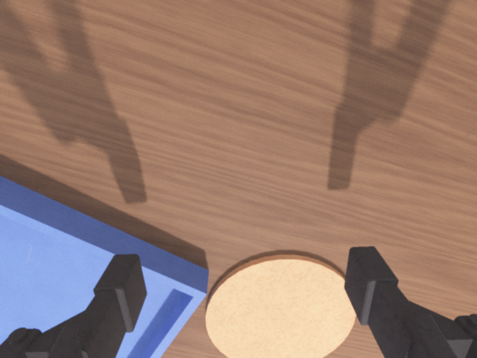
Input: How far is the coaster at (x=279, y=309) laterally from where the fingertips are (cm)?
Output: 2.2 cm right.
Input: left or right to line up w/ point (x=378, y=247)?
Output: Right.
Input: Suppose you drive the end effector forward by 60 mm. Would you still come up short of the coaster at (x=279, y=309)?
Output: Nope.
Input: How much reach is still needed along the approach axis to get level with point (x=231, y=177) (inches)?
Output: 1.3 in.
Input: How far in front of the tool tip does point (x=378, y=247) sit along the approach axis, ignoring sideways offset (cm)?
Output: 3.5 cm.
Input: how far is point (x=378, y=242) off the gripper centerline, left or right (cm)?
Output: 7.4 cm right.
